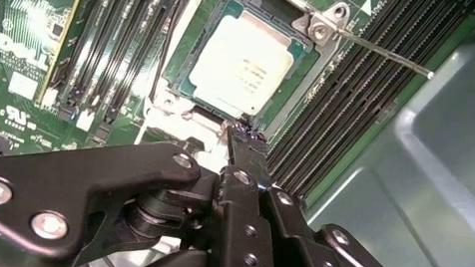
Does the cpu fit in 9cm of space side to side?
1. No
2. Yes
2. Yes

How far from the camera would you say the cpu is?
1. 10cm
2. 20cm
2. 20cm

